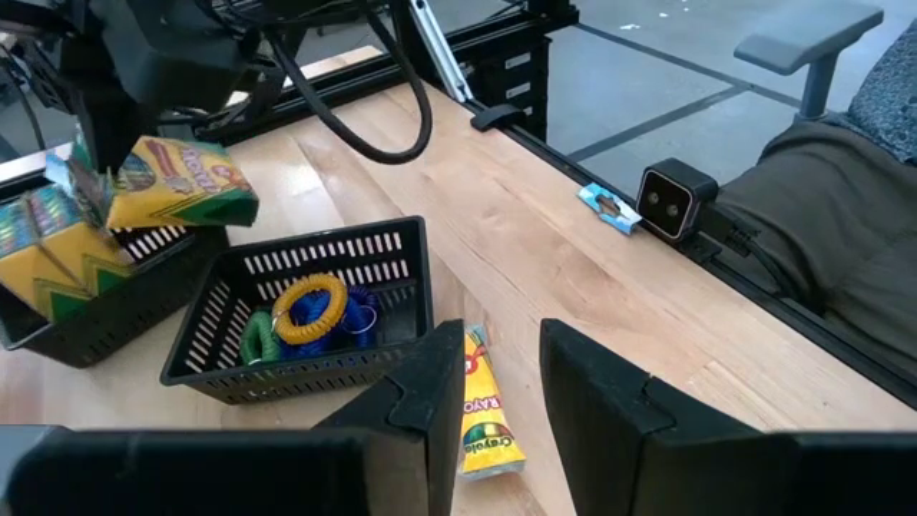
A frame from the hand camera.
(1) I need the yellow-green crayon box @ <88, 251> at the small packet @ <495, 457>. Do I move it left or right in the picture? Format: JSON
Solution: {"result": "right"}
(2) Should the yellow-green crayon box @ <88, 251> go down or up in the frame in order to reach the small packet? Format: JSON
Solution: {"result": "down"}
